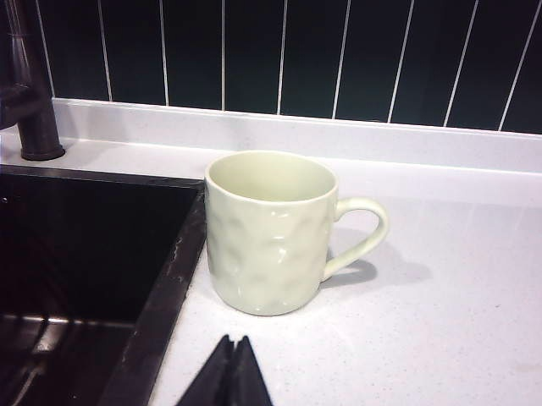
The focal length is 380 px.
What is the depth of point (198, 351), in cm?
23.9
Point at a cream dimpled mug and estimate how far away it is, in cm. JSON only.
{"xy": [271, 233], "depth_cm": 23.7}
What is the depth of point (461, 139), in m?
0.535
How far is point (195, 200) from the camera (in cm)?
41.2
